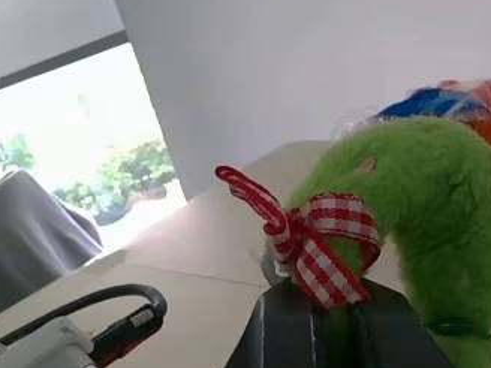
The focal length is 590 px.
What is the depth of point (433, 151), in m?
0.101
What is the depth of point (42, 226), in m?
1.078
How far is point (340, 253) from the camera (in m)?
0.088
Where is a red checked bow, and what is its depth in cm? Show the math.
Pixel: (300, 229)
Endpoints: (274, 246), (343, 194)
Apparent size = sqrt((343 - 274)^2 + (246 - 194)^2) = 86 px
Actual size ≈ 1.4 cm
Distance = focal length * actual size / apparent size = 590 * 1.4 / 86 = 9.6 cm
